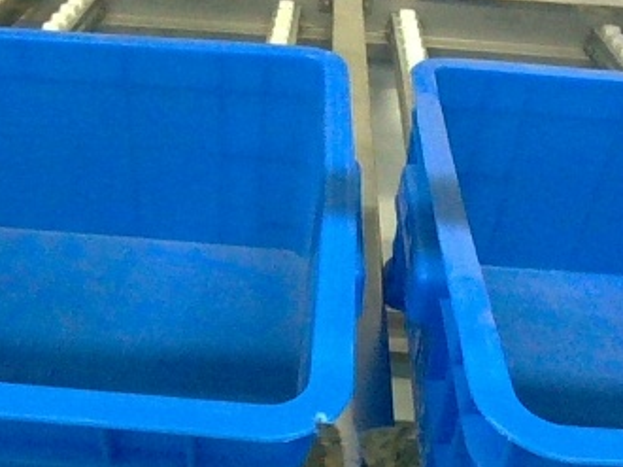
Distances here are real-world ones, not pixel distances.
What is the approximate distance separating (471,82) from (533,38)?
68.6cm

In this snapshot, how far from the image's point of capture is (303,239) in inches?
21.90

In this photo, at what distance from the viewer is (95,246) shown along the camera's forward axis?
55.8 centimetres

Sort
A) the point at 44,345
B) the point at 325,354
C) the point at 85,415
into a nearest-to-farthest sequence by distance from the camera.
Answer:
the point at 85,415
the point at 325,354
the point at 44,345

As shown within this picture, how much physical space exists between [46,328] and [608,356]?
37.9 cm

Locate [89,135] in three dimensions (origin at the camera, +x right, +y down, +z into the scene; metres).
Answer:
(-0.154, -0.068, 0.520)

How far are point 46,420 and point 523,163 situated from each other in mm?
389

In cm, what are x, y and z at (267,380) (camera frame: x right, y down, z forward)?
(-2.9, 9.3, 46.6)

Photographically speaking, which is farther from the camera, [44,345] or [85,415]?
[44,345]

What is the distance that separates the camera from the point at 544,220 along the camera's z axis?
1.803 ft

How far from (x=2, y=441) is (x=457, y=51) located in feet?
3.19

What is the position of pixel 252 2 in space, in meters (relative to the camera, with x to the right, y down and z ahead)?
(-0.087, -0.328, 1.096)

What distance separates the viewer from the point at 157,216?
0.56m

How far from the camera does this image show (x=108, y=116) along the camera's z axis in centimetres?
51.2

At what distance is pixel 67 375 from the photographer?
463mm

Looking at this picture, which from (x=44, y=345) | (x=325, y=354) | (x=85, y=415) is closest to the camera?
(x=85, y=415)

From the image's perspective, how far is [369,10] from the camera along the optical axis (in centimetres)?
108.5

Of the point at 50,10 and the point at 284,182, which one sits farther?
the point at 50,10

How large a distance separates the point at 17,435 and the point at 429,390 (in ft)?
0.64

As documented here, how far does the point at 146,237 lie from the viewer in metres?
0.57

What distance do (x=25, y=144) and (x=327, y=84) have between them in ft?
0.74

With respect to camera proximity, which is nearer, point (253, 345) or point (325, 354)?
point (325, 354)

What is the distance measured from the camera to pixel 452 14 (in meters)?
1.10
